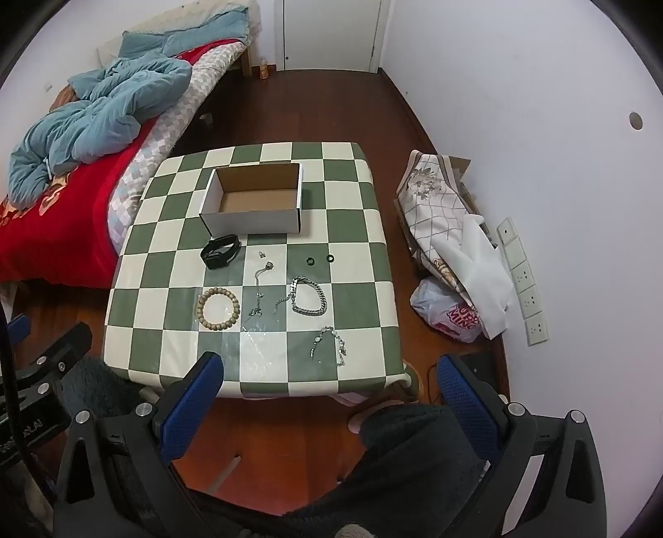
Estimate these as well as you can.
### Say the depth of the green-and-cream checkered table at (x=141, y=298). Answer in m. Just the number.
0.393

### Identify whichever of the plastic bag at (x=451, y=314) and the empty white cardboard box at (x=252, y=221) lies farther from the camera.
plastic bag

### Camera distance of point (x=186, y=196) in m? Just the number.
0.495

### is the small clasp at (x=262, y=254) nearer to camera compared to point (x=145, y=431)
No

### Estimate how far from the lens point (x=399, y=143) is. Answer in m. Just the number.
1.307

### Please identify which of point (x=386, y=130) and point (x=347, y=61) is nearest the camera.
point (x=386, y=130)

### distance the small clasp at (x=262, y=254) and the empty white cardboard box at (x=252, y=221)
Answer in m. Just the number.
0.061

